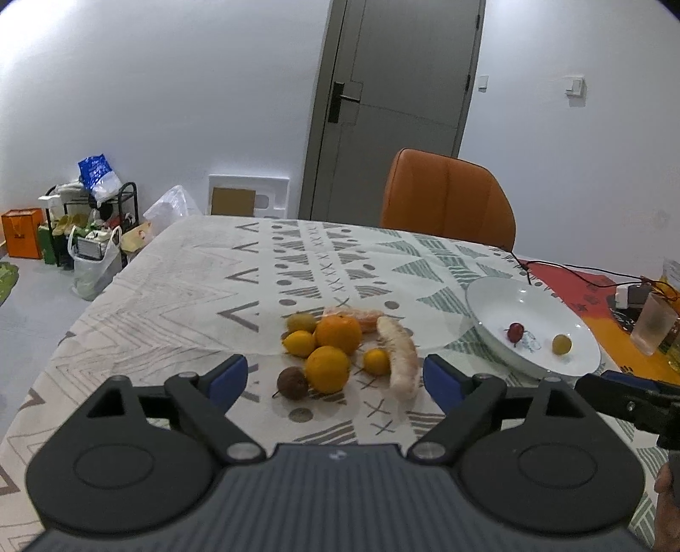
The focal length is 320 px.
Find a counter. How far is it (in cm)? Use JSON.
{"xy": [178, 297], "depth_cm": 31.4}
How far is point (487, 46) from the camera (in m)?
1.265
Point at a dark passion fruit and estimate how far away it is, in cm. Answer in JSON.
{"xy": [292, 383], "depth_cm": 22.9}
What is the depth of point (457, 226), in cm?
89.5
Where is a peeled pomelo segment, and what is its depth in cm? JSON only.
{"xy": [400, 360], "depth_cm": 25.8}
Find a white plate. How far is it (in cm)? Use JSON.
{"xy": [488, 293], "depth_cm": 39.0}
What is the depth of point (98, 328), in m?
0.246
